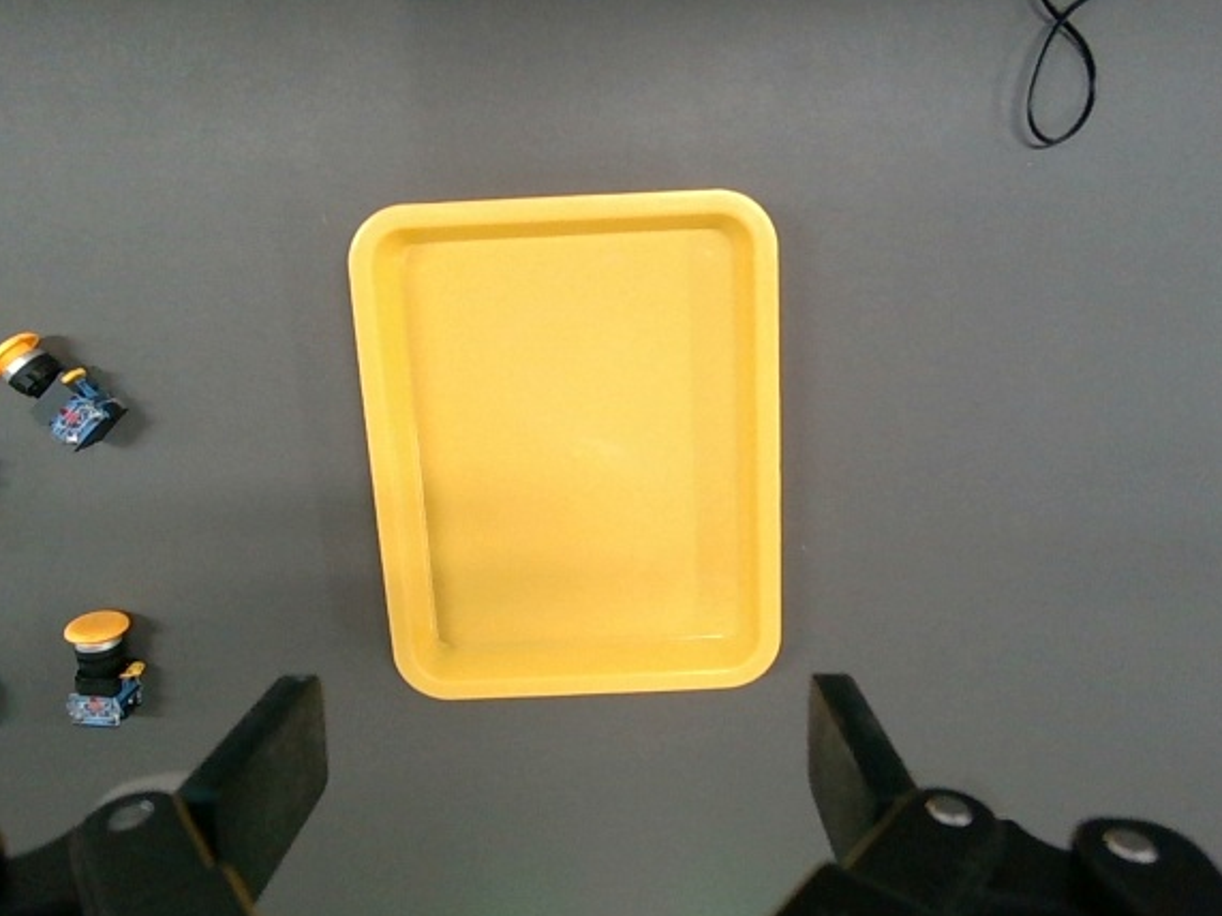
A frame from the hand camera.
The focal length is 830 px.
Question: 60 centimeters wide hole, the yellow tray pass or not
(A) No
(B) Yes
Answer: B

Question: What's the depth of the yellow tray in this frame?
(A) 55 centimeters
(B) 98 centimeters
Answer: A

